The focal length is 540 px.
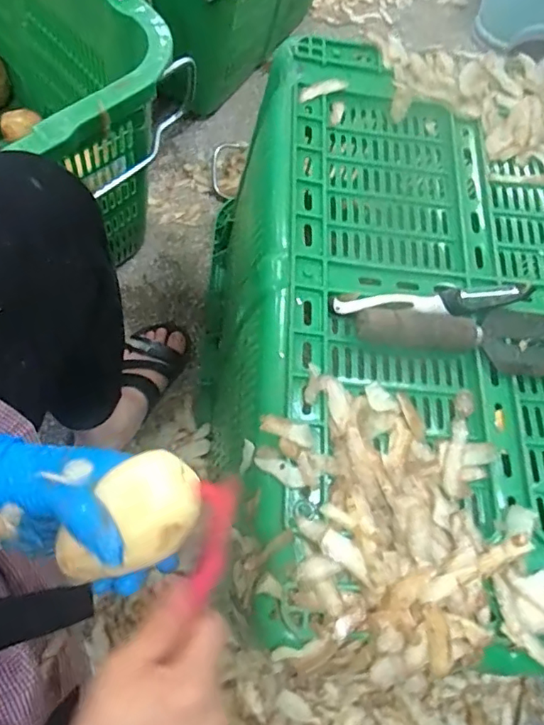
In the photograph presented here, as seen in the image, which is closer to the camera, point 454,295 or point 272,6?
point 454,295

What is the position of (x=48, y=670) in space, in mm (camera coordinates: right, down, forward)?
(-192, 262, 461)

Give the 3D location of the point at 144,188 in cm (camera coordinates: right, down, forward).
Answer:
(-16.3, -22.2, 67.4)

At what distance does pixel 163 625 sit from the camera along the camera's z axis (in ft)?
0.983

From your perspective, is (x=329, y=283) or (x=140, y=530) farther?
(x=329, y=283)

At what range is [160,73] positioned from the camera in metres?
0.501

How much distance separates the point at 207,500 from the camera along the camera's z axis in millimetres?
310

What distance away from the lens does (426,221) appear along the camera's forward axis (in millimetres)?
507

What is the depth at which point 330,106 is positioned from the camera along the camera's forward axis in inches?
20.74

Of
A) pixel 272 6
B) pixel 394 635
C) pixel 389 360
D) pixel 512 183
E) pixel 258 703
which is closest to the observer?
pixel 394 635

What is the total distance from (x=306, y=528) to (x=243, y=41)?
0.748 meters

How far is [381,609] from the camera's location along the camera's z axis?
0.374 metres

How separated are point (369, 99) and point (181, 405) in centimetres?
45.0

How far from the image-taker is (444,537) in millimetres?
400

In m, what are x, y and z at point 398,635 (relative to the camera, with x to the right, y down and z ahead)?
(0.083, 0.181, 0.369)

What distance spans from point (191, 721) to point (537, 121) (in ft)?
1.924

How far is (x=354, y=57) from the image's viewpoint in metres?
0.553

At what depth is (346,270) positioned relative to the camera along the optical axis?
47.2cm

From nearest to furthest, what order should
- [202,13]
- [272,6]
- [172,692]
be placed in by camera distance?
[172,692], [202,13], [272,6]

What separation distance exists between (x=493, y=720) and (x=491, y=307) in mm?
534

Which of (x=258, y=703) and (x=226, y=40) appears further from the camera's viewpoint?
(x=226, y=40)

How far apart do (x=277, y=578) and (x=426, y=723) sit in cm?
44.3

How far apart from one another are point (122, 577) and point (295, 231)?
12.09 inches
